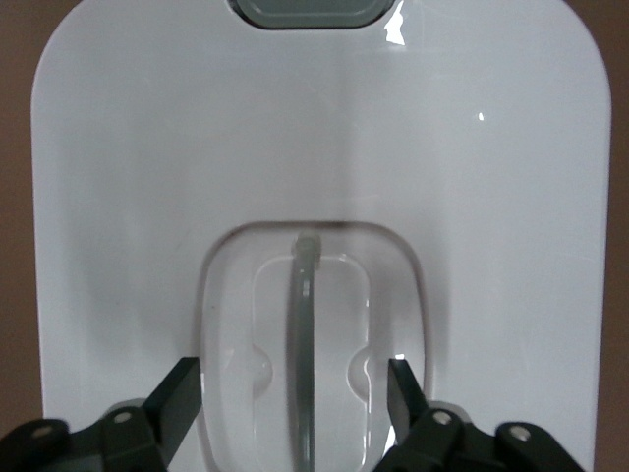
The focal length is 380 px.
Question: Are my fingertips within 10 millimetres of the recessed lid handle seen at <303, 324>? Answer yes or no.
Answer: No

